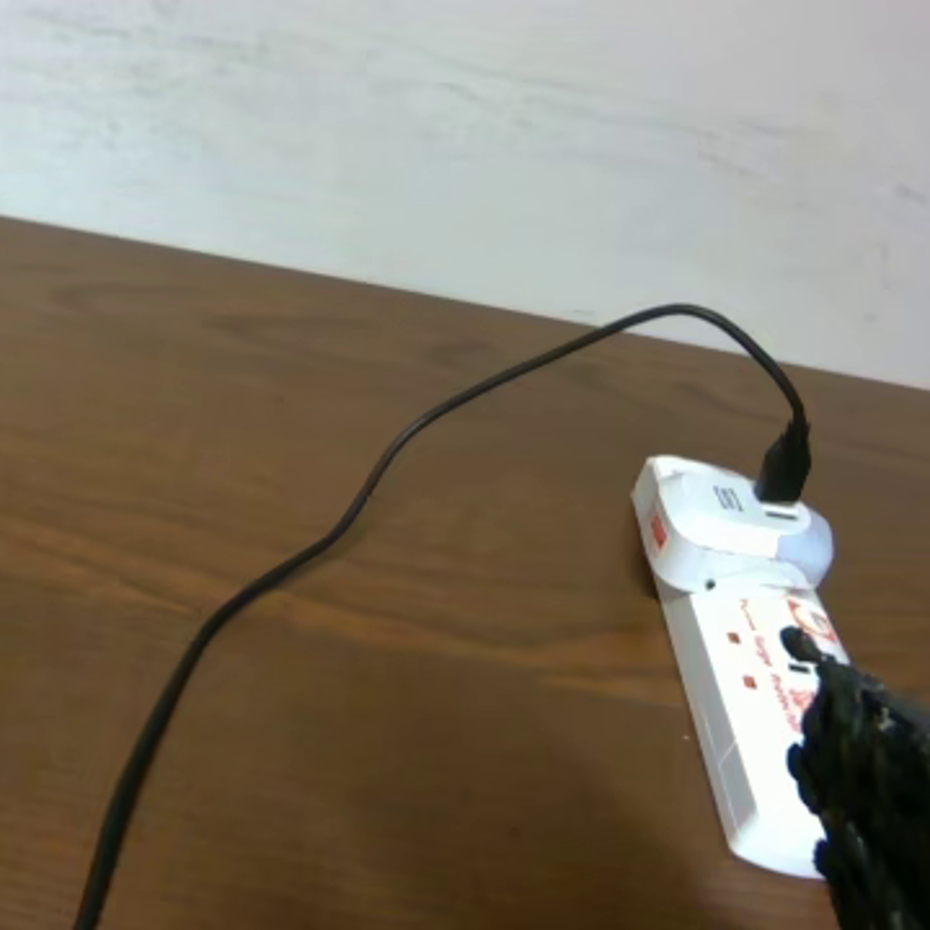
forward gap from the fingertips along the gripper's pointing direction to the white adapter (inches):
8
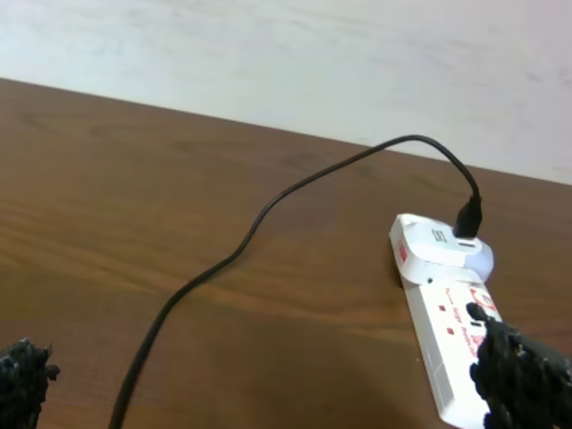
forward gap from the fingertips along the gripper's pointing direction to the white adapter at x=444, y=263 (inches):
8
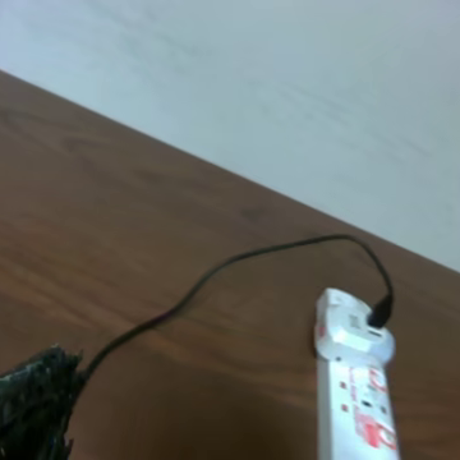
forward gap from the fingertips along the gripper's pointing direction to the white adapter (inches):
9
